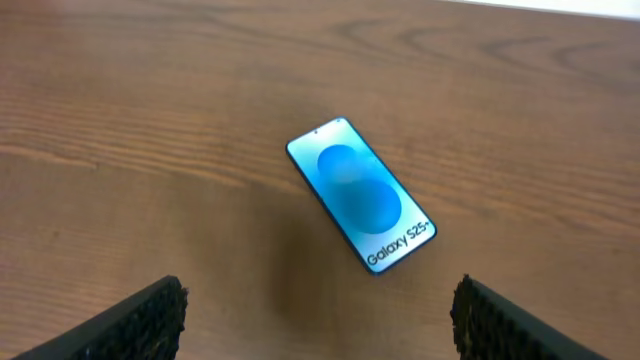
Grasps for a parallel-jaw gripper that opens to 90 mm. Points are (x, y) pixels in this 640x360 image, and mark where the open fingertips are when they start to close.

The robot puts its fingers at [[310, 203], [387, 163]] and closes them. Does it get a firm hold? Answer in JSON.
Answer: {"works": true}

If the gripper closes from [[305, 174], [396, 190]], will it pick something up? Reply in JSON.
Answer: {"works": false, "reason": "too_narrow"}

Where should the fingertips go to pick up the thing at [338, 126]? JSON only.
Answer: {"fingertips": [[316, 212], [392, 169]]}

